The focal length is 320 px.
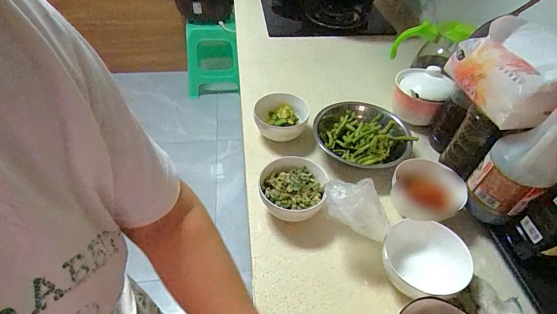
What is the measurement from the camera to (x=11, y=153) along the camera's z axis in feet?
0.608

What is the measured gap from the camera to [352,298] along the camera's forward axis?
1.454 feet

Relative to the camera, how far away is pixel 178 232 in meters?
0.321

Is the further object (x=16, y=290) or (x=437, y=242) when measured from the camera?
(x=437, y=242)

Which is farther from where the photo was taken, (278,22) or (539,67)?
(278,22)

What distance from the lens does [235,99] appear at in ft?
6.574

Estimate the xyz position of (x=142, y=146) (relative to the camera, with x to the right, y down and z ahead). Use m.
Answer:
(-0.123, -0.010, 0.287)

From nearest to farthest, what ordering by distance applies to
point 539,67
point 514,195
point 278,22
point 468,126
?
point 539,67, point 514,195, point 468,126, point 278,22

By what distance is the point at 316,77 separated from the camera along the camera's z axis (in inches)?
38.48

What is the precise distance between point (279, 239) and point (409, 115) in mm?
402

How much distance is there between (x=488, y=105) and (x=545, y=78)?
67 millimetres

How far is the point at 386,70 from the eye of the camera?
33.59 inches

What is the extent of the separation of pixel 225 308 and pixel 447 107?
53.3 cm

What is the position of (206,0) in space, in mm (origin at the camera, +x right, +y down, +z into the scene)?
(-430, -934, 1901)

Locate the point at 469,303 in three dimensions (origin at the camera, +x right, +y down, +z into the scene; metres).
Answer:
(0.250, 0.191, 0.415)

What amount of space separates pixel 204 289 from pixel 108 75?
0.718 ft

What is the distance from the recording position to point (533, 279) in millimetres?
457

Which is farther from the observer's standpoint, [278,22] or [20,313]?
[278,22]

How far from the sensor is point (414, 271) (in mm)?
463

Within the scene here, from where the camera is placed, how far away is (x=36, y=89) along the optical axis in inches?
7.69

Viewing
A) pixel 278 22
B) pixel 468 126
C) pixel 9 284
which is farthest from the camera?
pixel 278 22

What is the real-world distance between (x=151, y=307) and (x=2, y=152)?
1.915ft

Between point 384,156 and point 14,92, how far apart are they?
548 millimetres
